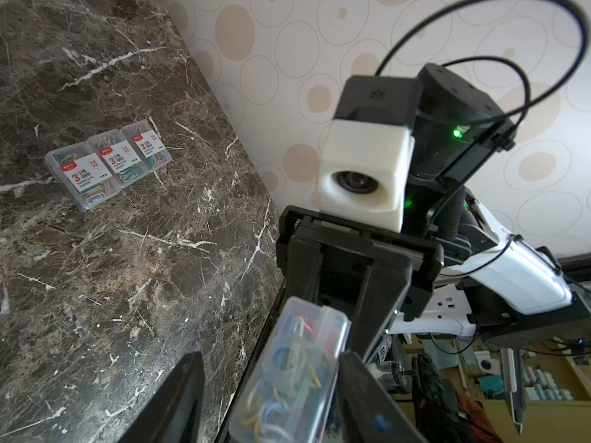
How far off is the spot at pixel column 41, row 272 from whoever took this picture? 24.0 cm
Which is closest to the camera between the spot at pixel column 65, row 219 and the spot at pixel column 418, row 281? the spot at pixel column 418, row 281
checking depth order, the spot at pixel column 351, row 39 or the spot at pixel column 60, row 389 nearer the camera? the spot at pixel column 60, row 389
